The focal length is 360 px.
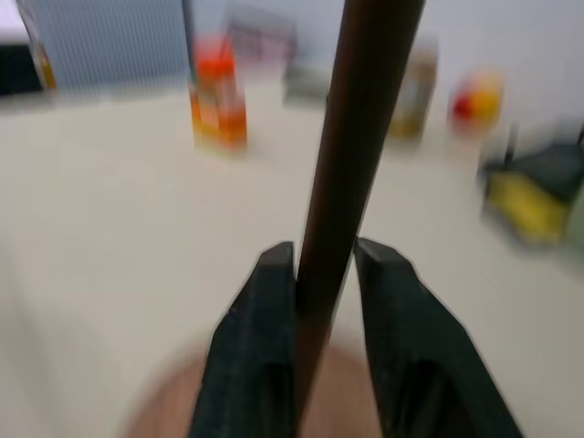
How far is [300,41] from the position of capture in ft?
2.946

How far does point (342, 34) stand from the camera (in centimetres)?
6.5

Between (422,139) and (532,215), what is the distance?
0.230 m

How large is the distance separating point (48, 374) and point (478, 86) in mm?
591

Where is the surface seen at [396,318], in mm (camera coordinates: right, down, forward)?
(20, 18, 66)

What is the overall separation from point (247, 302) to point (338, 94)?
44mm

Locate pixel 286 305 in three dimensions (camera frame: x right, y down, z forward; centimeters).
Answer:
(0.0, 1.6, 6.8)

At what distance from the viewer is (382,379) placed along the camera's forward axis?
70 mm

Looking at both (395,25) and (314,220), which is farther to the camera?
(314,220)

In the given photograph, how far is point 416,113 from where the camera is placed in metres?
0.445

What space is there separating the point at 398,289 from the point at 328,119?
0.119 ft

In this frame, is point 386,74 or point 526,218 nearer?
point 386,74

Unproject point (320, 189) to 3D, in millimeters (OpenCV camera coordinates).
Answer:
(7, -6, 77)

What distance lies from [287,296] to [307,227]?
20 millimetres

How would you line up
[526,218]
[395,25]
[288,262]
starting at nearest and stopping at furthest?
1. [395,25]
2. [288,262]
3. [526,218]

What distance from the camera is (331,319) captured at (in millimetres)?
95

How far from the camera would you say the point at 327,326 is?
0.310 feet

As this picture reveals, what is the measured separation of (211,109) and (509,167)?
33.1 centimetres

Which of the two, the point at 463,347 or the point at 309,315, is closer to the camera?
the point at 463,347

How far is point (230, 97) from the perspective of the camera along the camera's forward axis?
40.5 centimetres

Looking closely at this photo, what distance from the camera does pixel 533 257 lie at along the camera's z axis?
0.306m

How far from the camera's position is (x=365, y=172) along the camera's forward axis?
0.235 feet

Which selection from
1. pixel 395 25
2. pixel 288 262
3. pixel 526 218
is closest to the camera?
pixel 395 25
